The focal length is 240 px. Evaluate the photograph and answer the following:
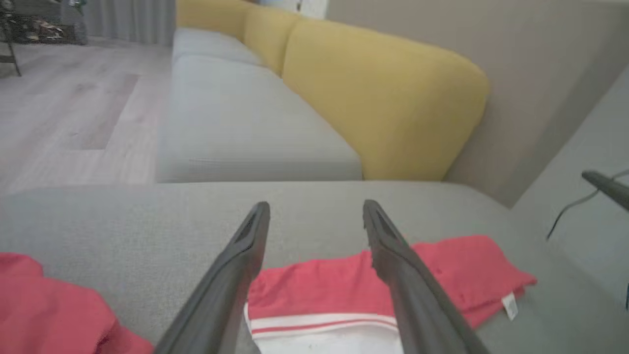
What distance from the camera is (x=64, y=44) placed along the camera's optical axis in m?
2.027

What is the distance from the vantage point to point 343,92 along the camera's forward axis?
913mm

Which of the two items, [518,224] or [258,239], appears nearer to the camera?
[258,239]

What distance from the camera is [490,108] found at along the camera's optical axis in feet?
2.477

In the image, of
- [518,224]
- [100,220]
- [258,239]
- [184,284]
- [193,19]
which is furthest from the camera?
[193,19]

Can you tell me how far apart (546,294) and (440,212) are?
21.9 cm

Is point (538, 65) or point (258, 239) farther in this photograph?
point (538, 65)

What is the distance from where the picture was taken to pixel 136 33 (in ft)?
8.757

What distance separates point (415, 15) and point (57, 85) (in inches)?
79.79

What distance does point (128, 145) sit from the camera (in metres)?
1.059

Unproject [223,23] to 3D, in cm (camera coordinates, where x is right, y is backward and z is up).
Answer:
(-87.1, -226.4, 158.4)

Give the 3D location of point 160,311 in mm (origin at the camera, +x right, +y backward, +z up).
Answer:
(-151, -229, -122)

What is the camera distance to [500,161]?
2.421ft

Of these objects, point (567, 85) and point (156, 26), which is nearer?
point (567, 85)

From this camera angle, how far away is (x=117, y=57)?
6.799ft

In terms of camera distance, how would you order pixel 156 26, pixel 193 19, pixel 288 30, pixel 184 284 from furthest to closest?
1. pixel 156 26
2. pixel 193 19
3. pixel 288 30
4. pixel 184 284

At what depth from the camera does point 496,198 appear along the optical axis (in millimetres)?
774

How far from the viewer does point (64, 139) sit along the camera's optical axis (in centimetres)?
98.0

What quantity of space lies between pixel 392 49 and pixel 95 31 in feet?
11.320

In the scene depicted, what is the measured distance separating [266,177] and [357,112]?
17.00 inches

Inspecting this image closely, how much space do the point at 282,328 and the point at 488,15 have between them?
1.046 meters

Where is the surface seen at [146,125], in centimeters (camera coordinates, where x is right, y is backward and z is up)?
(-88.7, -124.4, 33.0)

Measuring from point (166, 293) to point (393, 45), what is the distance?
0.845m
